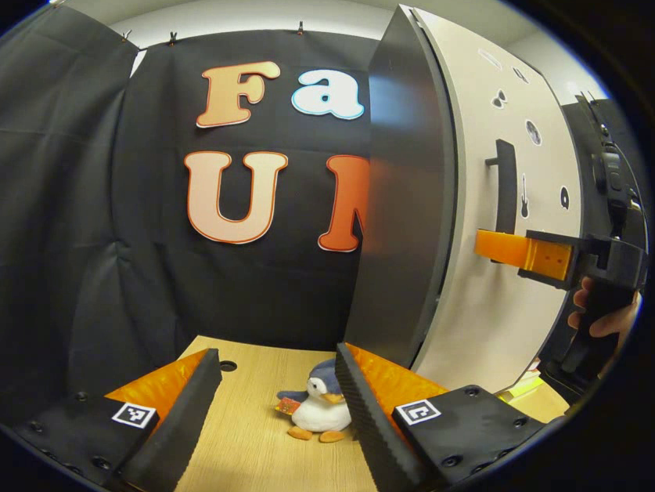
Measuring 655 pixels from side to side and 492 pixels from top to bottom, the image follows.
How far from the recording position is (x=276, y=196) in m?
0.711

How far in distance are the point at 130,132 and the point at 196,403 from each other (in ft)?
3.021

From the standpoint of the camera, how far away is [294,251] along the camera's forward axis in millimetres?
741

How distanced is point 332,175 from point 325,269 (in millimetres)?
315

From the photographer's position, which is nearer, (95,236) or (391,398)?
(391,398)

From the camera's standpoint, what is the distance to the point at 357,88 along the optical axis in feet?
2.336

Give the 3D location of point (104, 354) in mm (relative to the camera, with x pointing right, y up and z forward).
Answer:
(-710, -432, 515)

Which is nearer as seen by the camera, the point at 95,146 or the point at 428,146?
the point at 428,146

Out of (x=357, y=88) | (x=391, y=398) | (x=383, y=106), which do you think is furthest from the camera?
(x=357, y=88)

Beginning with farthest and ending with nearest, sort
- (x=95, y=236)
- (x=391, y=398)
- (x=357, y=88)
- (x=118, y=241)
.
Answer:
1. (x=357, y=88)
2. (x=118, y=241)
3. (x=95, y=236)
4. (x=391, y=398)

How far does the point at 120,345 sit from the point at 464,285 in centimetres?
98.0

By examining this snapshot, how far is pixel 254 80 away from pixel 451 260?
0.842 metres

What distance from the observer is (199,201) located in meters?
0.690

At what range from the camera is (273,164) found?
0.694 m

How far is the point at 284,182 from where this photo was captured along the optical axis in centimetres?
70.7

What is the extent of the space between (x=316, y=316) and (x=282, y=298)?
12.9 centimetres

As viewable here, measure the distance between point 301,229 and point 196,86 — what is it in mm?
689

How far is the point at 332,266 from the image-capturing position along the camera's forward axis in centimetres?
75.6

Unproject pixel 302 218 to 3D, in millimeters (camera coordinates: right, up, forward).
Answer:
(-71, 91, 726)

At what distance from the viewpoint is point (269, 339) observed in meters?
0.789

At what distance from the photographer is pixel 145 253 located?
2.253ft

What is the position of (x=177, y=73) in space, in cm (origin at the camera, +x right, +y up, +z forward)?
(-51.0, 73.2, 59.3)

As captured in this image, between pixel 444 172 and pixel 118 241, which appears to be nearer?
pixel 444 172
